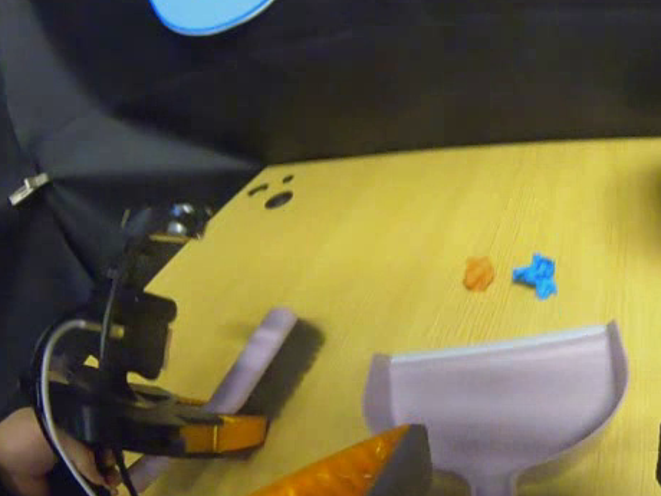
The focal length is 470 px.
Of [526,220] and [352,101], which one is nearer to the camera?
[526,220]

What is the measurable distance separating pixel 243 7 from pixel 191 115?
27.4 cm

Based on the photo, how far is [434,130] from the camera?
0.677 meters

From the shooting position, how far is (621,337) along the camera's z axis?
30.0cm

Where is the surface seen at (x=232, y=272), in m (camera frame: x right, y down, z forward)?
(-0.152, 0.041, 0.687)

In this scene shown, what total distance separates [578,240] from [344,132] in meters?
0.450

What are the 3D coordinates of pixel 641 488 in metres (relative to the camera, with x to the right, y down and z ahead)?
(0.183, 0.191, 0.217)

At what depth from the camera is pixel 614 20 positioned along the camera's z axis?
1.352ft

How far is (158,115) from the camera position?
33.21 inches

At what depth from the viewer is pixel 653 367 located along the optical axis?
0.930 ft

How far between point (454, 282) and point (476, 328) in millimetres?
77

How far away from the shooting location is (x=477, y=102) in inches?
23.60

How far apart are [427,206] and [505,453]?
40.4cm

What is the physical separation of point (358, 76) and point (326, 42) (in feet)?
0.259

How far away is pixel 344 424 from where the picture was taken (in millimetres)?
381

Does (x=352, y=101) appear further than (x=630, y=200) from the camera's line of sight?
Yes

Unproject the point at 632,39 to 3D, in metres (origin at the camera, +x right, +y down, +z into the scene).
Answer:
(0.341, -0.300, 0.418)

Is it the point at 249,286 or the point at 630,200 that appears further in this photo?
the point at 249,286

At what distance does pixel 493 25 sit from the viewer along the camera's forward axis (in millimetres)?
496

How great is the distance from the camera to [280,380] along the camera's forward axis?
46.0cm

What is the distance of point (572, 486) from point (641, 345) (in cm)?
15.0
